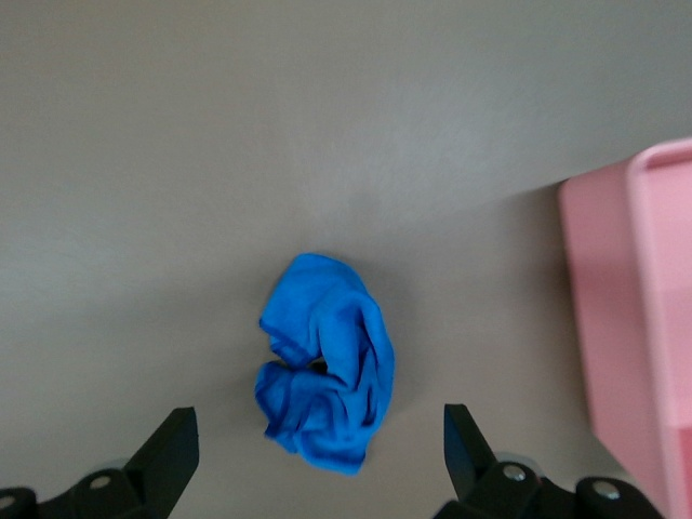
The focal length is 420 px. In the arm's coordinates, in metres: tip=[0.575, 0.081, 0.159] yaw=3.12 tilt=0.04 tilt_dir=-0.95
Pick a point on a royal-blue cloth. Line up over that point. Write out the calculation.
Royal-blue cloth: at (320, 316)
Spot straight below the gripper: (335, 335)
Gap right in the picture ≈ -0.010 m
Gap up in the picture ≈ 0.011 m
Picture right, in the arm's axes = (cos(yaw), sin(yaw)) = (cos(3.12), sin(3.12)) = (-1.000, 0.022)
Picture up, in the arm's axes = (-sin(yaw), cos(yaw)) = (-0.022, -1.000)
Move = gap right × picture right + gap up × picture up = -0.010 × (-1.000, 0.022) + 0.011 × (-0.022, -1.000) = (0.010, -0.011) m
New position = tip + move = (0.575, 0.081) + (0.010, -0.011) = (0.585, 0.070) m
Length of the move = √(0.010² + (-0.011)²) = 0.015 m
Lined up already (within 0.02 m)? 0.015 < 0.02, so yes
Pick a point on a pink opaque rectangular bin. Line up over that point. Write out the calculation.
Pink opaque rectangular bin: at (625, 210)
Spot straight below the gripper: (335, 335)
Gap right in the picture ≈ 0.169 m
Gap up in the picture ≈ 0.081 m
Picture right, in the arm's axes = (cos(yaw), sin(yaw)) = (cos(3.12), sin(3.12)) = (-1.000, 0.022)
Picture up, in the arm's axes = (-sin(yaw), cos(yaw)) = (-0.022, -1.000)
Move = gap right × picture right + gap up × picture up = 0.169 × (-1.000, 0.022) + 0.081 × (-0.022, -1.000) = (-0.171, -0.077) m
New position = tip + move = (0.575, 0.081) + (-0.171, -0.077) = (0.404, 0.004) m
Length of the move = √((-0.171)² + (-0.077)²) = 0.188 m
Lined up already (within 0.02 m)? 0.188 ≥ 0.02, so no
